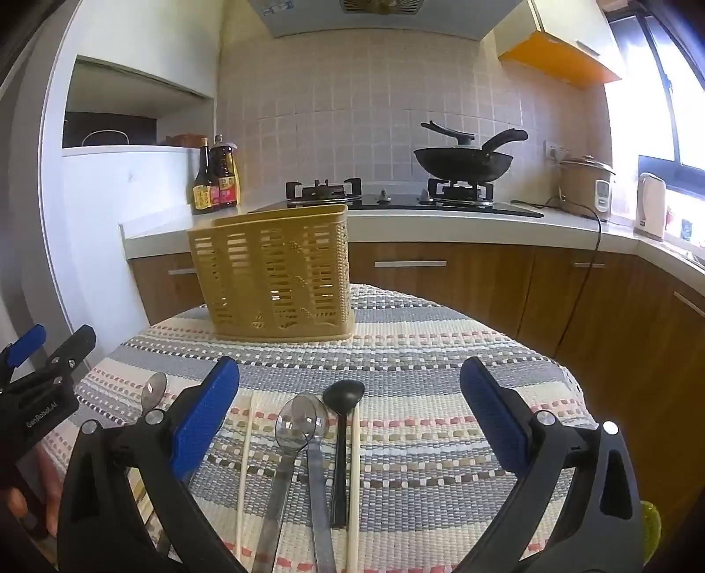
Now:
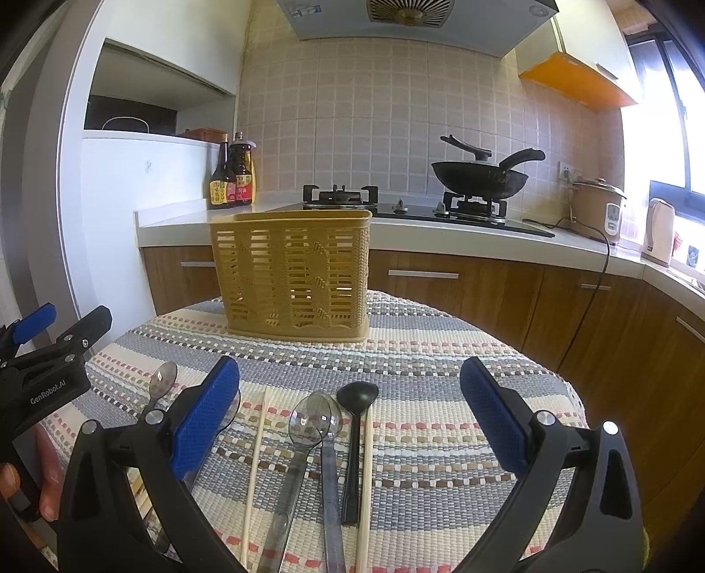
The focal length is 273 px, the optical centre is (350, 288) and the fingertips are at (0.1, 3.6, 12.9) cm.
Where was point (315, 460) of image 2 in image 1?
[303, 463]
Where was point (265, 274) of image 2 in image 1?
[246, 277]
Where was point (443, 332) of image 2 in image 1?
[431, 323]
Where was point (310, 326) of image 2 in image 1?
[295, 326]
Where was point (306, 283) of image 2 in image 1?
[289, 283]
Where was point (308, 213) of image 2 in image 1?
[284, 213]
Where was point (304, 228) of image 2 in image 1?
[280, 228]
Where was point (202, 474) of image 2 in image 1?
[194, 482]
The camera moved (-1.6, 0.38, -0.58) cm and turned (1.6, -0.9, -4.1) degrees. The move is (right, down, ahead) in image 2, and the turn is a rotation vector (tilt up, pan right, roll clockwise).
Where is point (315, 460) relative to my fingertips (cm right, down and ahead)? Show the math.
In image 1: (303, 463)
Lens distortion: too large to triangulate
Depth ≈ 17.3 cm
Right of the camera ≈ -2.6 cm
Down from the camera ≈ 12.9 cm
Offset = (right, down, depth) - fingertips = (-2.6, 12.9, 17.3) - (0.1, 3.6, 12.9) = (-2.7, 9.3, 4.4) cm
Would the fingertips close on that exact spot? no
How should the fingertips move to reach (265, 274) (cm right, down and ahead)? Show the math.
In image 1: (246, 277)
Lens distortion: too large to triangulate
Depth ≈ 29.3 cm
Right of the camera ≈ -9.4 cm
Down from the camera ≈ -1.5 cm
Offset = (right, down, depth) - fingertips = (-9.4, -1.5, 29.3) - (0.1, 3.6, 12.9) = (-9.5, -5.1, 16.4) cm
Would the fingertips close on that exact spot? no
